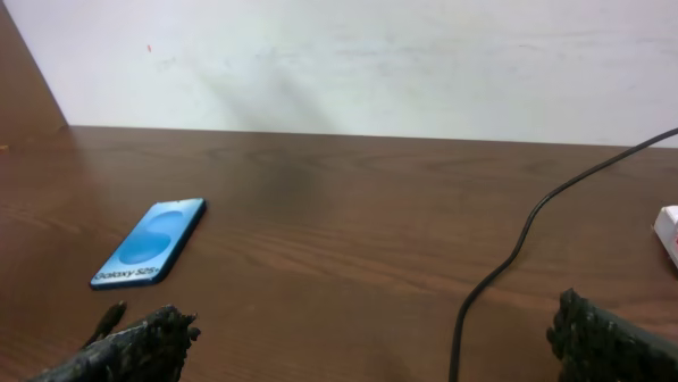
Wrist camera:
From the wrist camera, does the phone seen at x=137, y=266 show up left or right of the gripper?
It's left for the phone seen at x=137, y=266.
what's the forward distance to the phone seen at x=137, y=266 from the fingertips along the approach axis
The phone seen at x=137, y=266 is 24.6cm ahead.
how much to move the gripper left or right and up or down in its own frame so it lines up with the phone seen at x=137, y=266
It's 23.3cm left and 14.7cm down in the gripper's frame.
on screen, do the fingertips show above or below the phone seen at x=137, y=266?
The fingertips appear below the phone seen at x=137, y=266 in the image.
